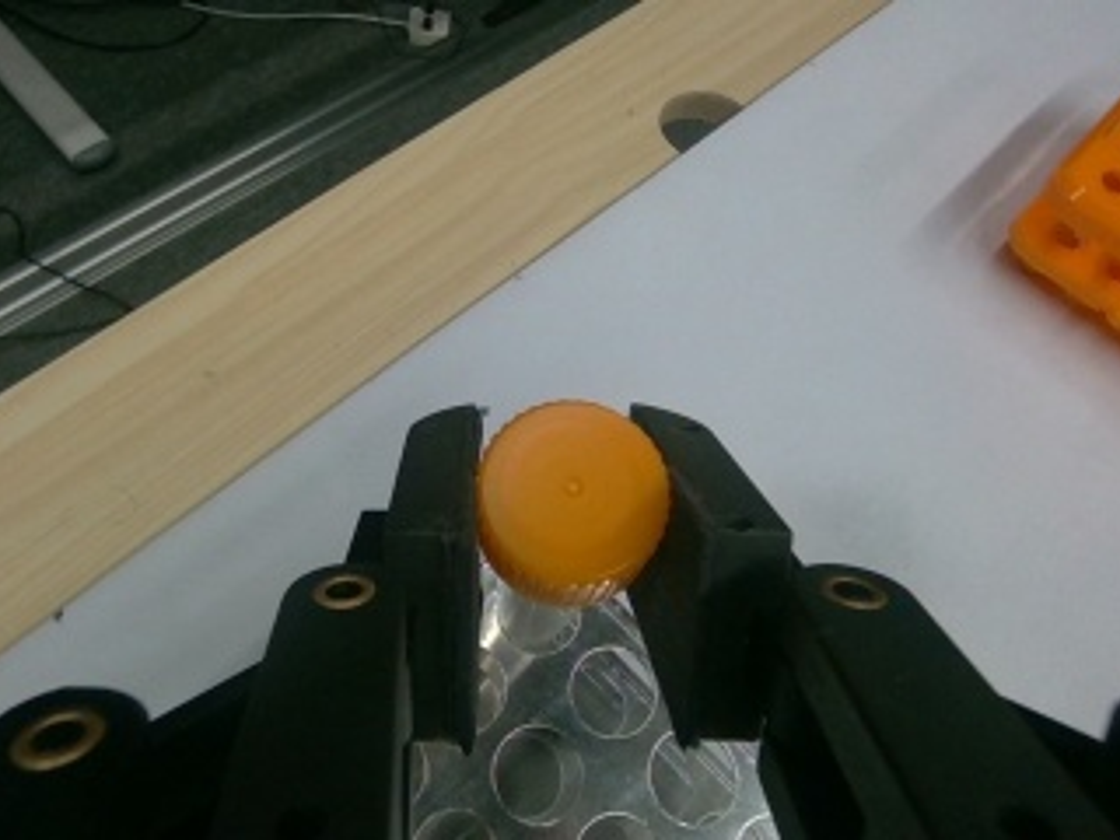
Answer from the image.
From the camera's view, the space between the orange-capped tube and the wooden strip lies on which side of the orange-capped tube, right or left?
left
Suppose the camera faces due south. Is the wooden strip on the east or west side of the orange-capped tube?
east
